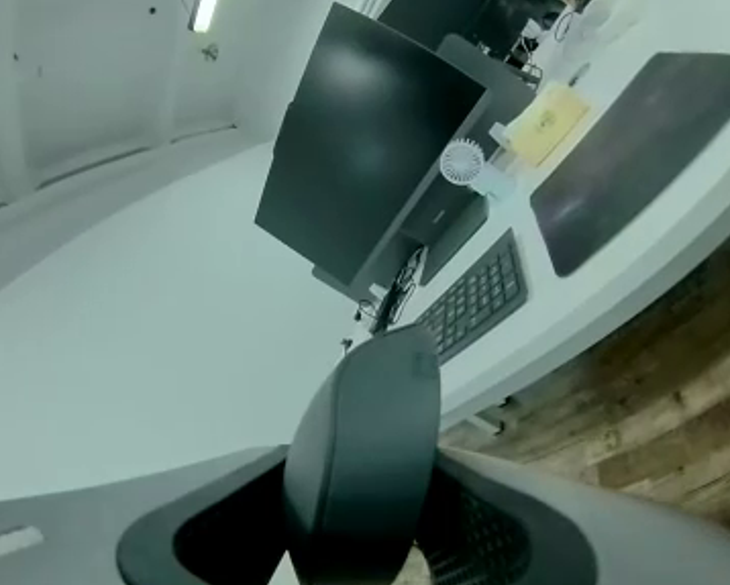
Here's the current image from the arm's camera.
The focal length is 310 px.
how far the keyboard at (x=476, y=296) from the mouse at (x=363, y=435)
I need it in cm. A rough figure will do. 31 centimetres
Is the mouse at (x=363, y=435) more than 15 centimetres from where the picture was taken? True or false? False
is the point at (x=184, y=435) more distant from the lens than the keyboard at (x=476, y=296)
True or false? True
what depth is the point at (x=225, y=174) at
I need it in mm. 2742 millimetres
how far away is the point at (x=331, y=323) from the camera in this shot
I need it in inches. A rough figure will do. 78 inches
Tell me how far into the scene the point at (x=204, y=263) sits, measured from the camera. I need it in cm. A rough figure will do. 194 centimetres
